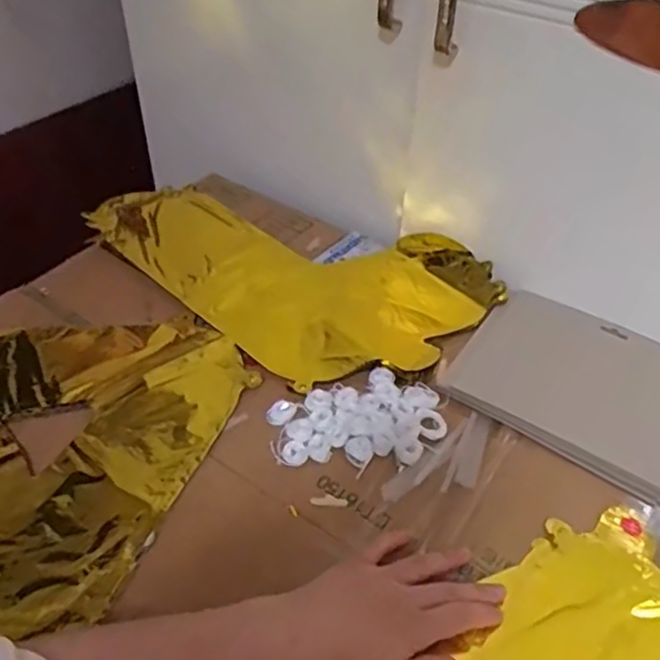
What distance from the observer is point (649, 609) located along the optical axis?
1.507 feet

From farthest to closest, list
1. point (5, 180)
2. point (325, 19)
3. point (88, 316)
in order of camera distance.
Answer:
point (5, 180) > point (325, 19) > point (88, 316)

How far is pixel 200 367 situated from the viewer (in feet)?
1.974

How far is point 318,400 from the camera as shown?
0.577 m

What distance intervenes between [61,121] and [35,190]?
4.64 inches

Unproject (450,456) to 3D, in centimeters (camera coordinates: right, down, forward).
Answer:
(9.7, 10.2, 54.4)

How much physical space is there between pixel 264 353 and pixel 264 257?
0.504 feet

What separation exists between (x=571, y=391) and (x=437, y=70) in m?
0.328

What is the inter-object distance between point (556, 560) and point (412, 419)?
6.04 inches

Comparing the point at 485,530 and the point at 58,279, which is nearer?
the point at 485,530

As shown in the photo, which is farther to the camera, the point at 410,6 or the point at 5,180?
the point at 5,180

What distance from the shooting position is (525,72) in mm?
608

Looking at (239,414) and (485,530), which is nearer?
(485,530)

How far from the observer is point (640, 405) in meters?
0.646

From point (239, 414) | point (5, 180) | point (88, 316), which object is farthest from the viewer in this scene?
point (5, 180)

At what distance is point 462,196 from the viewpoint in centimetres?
68.2

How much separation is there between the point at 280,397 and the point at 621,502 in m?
0.282

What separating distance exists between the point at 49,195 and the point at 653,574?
987 millimetres

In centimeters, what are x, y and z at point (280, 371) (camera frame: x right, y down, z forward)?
(-4.4, 3.7, 60.4)

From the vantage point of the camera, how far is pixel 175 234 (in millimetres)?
748

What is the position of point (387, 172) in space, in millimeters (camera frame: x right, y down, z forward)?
(64, -173, 746)

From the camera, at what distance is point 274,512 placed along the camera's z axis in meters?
0.505

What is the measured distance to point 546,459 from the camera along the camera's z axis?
545 millimetres
